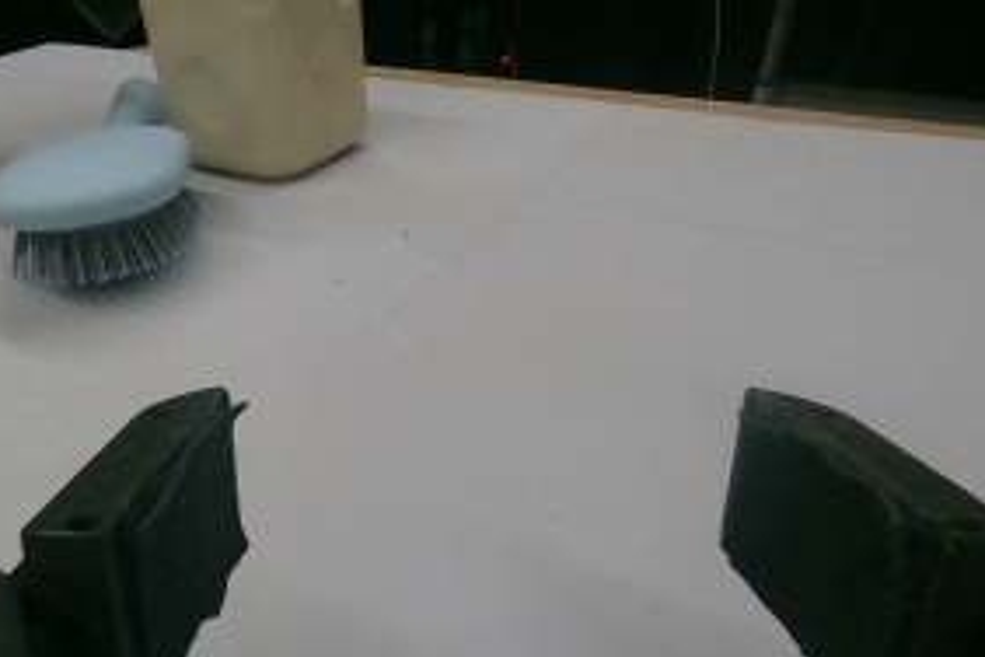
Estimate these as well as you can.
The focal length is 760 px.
Query: width of the brush in metres? No need to be exact.
Result: ~0.07 m
Query: Depth of the brush from the viewer in metres? No need to be exact.
Result: ~0.25 m
